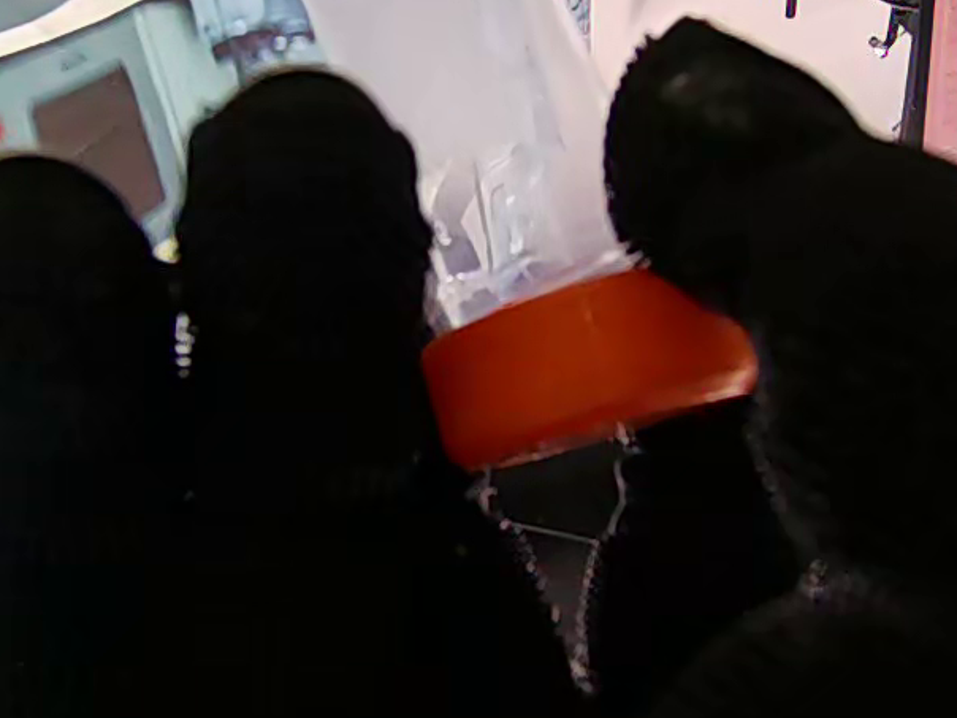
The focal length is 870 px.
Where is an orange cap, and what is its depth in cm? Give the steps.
Location: (607, 354)
Opposite edges: (564, 287), (611, 436)
Apparent size = √((611 − 564)² + (436 − 287)²) = 156 px
True size ≈ 1.6 cm
Distance = focal length × true size ÷ apparent size = 870 × 1.6 ÷ 156 = 8.9 cm
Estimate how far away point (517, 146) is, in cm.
11.8
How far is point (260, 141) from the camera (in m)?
0.091
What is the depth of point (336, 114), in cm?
9.3
